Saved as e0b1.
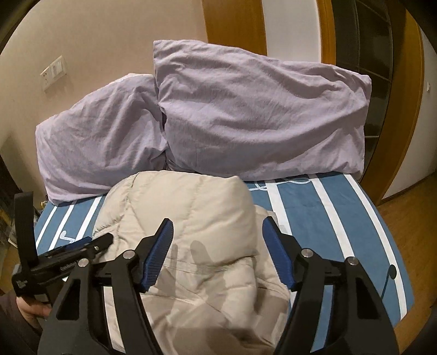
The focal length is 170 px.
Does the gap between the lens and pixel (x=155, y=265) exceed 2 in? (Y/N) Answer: Y.
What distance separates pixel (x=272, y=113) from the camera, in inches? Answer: 13.4
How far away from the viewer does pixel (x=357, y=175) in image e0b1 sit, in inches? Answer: 16.2
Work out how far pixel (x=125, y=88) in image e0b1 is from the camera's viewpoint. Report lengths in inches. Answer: 13.6
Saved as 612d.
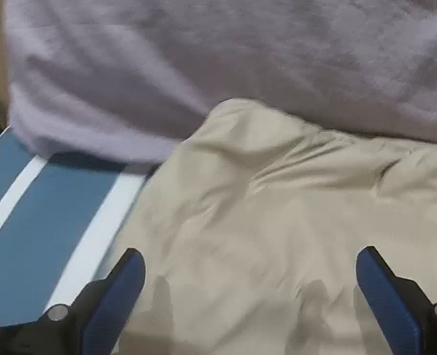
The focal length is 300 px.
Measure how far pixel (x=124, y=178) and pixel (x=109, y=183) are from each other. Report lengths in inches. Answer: 0.6
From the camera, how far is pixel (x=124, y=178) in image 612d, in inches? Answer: 11.0
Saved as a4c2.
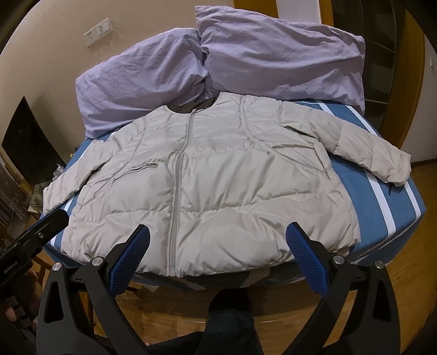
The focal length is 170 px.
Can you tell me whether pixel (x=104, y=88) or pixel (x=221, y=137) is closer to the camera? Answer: pixel (x=221, y=137)
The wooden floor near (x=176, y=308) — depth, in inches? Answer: 29.2
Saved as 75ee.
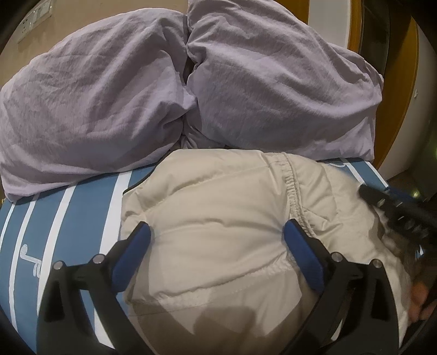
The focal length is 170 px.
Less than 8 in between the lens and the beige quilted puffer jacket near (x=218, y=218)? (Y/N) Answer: Y.
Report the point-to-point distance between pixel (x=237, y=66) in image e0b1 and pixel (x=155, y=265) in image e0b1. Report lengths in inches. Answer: 14.6
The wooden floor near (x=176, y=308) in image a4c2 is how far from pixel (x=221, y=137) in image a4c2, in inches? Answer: 38.3
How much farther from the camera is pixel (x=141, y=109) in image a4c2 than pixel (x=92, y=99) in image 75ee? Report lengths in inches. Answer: 14.0
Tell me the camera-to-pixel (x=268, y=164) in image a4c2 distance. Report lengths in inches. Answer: 10.3
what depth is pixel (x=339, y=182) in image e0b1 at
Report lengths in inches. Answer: 15.3
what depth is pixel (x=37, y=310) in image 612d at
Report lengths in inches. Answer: 7.6
